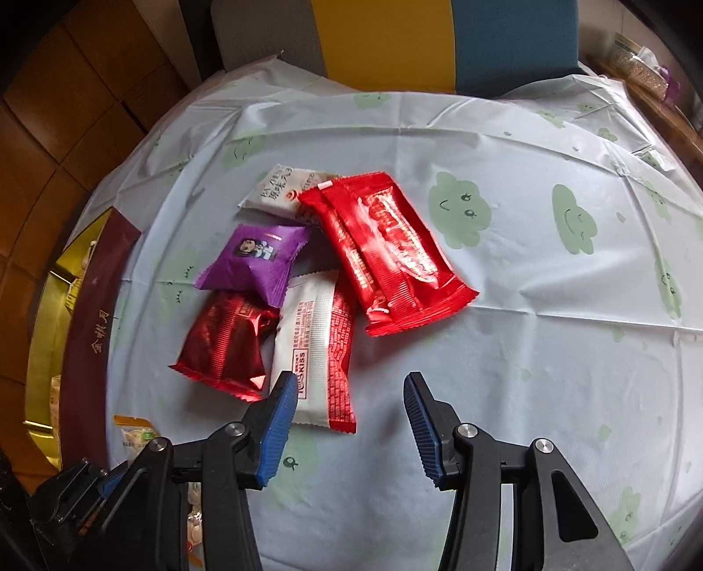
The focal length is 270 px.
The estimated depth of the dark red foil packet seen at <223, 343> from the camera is 5.2 inches.
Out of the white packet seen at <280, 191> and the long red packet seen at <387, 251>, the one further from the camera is the white packet.
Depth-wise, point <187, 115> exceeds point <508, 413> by 8.3 inches.
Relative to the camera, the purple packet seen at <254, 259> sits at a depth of 5.6 inches.
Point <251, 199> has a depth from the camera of 7.4 inches.
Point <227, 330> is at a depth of 5.3 inches.
